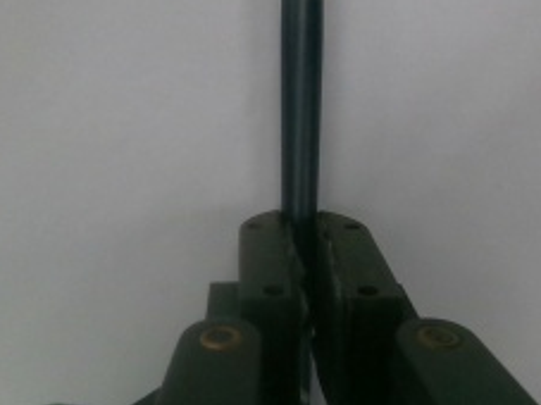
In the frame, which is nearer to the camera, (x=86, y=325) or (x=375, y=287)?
(x=375, y=287)

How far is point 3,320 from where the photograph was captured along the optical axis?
10.3 centimetres

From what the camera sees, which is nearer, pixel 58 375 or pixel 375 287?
pixel 375 287

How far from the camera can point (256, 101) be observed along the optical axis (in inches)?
4.23

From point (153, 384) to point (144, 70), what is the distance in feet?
0.21

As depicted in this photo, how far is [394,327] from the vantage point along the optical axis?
0.07 m

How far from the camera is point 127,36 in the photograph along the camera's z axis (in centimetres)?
10.5

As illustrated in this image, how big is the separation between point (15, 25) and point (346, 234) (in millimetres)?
78

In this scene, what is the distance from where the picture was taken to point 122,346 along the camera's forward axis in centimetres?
10.6

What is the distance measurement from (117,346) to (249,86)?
0.06m

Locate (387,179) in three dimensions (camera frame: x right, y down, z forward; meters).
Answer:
(0.024, -0.005, 0.110)

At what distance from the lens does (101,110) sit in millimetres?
105

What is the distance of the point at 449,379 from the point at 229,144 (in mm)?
64

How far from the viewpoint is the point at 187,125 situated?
106 millimetres

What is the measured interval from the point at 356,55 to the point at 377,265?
50 millimetres

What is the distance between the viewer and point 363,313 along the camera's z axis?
2.89 inches

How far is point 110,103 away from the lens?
10.5 cm

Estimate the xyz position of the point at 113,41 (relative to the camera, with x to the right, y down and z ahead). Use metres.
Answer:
(-0.032, -0.033, 0.105)

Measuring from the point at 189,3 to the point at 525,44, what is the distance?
0.07 metres

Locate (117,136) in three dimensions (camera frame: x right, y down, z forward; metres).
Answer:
(-0.031, -0.013, 0.105)
